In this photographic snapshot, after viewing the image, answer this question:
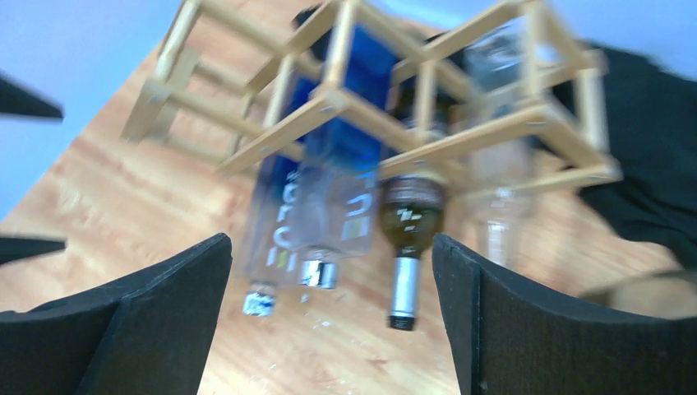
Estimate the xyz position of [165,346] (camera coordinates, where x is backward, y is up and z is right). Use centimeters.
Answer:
(-9.5, -4.1, -4.9)

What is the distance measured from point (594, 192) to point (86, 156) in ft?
2.434

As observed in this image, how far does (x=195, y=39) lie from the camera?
2.107 ft

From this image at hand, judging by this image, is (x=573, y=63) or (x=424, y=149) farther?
(x=573, y=63)

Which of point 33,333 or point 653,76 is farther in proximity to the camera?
point 653,76

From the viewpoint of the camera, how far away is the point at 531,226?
1.458 feet

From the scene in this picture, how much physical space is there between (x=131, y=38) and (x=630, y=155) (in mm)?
794

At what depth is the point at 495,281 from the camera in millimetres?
92

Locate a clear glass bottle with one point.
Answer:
[493,185]

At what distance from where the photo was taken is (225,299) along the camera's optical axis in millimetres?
454

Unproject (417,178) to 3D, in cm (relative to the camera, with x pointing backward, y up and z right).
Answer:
(-36.3, 1.8, 7.4)

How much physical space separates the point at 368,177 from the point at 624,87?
36.0 centimetres

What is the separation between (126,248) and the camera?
498 millimetres

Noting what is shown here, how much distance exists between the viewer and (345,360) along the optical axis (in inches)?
16.17

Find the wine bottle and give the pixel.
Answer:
(411,214)

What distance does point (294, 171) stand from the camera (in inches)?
15.73

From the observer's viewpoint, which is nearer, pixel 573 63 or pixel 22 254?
pixel 22 254

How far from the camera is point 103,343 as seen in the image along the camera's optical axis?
0.071 meters

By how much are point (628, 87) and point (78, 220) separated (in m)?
0.778
